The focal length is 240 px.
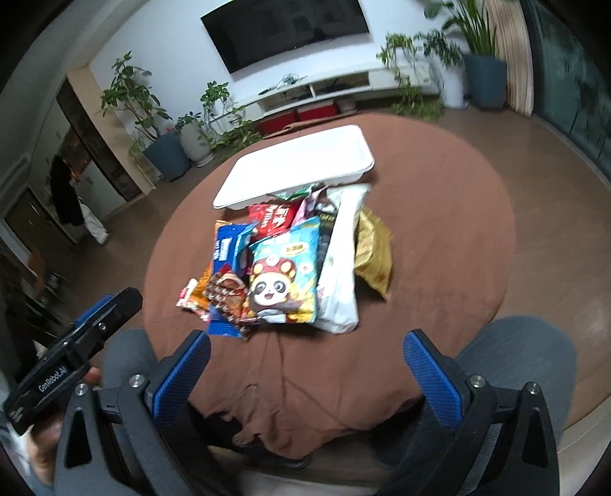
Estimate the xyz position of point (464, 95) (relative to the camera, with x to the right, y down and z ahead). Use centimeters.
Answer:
(152.3, -162.3, 141.1)

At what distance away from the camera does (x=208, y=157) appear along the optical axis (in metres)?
2.23

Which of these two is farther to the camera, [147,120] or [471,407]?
[147,120]

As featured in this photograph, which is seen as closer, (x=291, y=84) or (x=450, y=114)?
(x=450, y=114)

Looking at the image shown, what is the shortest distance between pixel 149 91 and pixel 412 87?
9.141 ft

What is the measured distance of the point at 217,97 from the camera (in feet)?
6.17

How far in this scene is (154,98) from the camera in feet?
5.48

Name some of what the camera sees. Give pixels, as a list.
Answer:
- empty white tray (298, 168)
- gold bag (374, 248)
- panda bag (285, 275)
- white bag (340, 260)

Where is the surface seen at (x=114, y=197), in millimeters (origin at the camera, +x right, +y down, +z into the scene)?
(-2816, -984, 2487)

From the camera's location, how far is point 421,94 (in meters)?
1.57

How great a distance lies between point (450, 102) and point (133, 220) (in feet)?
11.60

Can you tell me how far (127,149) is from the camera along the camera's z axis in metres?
2.03

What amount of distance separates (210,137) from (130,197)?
61.23 inches

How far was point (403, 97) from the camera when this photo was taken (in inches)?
66.48

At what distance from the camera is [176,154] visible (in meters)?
2.09

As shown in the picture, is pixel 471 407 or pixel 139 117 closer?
pixel 471 407

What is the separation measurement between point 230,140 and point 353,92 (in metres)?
1.37

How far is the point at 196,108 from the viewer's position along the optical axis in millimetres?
1994
